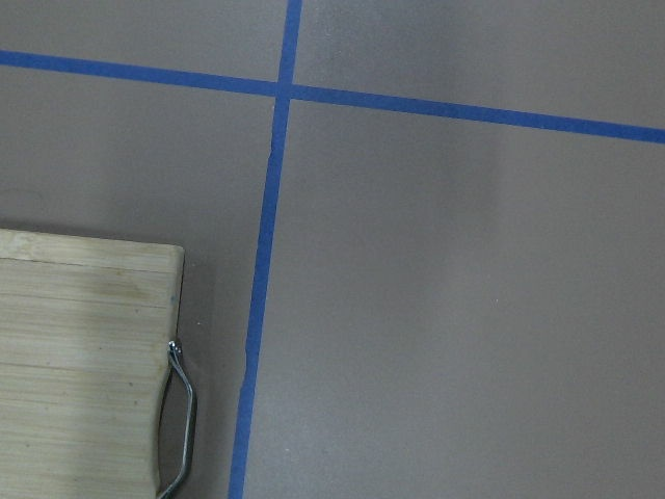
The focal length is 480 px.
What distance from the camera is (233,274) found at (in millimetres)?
336

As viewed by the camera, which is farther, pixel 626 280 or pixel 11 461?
pixel 626 280

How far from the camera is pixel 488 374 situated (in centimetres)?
34.0

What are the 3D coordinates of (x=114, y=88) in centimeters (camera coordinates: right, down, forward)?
(-15.4, -11.2, 33.7)

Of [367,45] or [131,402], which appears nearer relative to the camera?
[131,402]

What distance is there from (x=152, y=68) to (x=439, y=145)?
0.21m

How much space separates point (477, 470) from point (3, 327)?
1.098ft

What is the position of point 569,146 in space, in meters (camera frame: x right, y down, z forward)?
(0.170, -0.074, 0.346)

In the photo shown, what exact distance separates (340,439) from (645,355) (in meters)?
0.23

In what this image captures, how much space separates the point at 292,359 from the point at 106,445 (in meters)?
0.13

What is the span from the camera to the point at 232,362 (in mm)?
334

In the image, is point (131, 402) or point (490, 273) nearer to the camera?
point (131, 402)

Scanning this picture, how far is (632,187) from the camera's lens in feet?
1.14

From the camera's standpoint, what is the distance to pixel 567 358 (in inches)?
13.46

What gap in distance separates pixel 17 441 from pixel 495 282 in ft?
1.11

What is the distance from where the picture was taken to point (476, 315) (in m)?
0.34

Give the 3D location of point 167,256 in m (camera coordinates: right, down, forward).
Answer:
(-0.110, 0.006, 0.320)

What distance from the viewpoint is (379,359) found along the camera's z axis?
1.108 ft

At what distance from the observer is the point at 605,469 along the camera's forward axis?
0.34 metres

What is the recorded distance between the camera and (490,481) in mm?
338

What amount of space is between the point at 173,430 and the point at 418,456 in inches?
6.73
